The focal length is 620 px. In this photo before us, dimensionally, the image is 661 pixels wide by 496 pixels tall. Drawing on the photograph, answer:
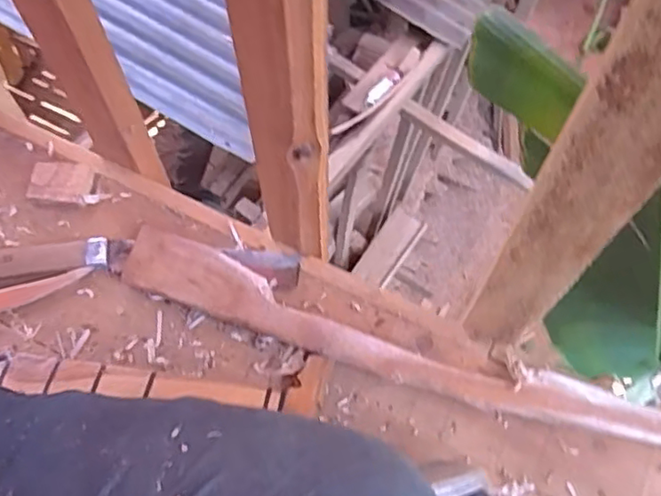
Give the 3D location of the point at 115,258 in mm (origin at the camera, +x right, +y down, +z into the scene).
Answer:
(-206, 10, 607)

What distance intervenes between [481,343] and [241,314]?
0.220 m

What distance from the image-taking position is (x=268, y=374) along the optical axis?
554 millimetres

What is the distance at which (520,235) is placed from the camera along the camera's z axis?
39.9 centimetres

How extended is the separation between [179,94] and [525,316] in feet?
4.367

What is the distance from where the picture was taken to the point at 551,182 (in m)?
0.340

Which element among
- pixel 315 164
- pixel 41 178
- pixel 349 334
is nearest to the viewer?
pixel 315 164

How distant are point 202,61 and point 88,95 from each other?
1.199m

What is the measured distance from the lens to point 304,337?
55.5 centimetres

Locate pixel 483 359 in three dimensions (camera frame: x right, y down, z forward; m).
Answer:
(0.138, 0.100, 0.550)

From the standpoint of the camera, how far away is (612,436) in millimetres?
510

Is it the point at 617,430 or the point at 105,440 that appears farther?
the point at 617,430

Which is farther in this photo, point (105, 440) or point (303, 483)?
point (105, 440)

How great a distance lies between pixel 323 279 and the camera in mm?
590

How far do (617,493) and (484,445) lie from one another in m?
0.112

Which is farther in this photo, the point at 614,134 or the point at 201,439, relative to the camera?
the point at 201,439

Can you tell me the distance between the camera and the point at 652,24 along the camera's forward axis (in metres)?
0.234

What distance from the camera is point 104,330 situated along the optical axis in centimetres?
58.3

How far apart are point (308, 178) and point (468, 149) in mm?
1506

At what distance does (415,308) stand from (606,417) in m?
0.186

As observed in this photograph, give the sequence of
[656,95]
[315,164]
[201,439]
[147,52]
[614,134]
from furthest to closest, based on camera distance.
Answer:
[147,52] > [315,164] > [201,439] > [614,134] > [656,95]

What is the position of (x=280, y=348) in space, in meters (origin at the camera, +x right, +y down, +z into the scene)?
(-0.045, 0.091, 0.565)

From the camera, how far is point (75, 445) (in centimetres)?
35.7
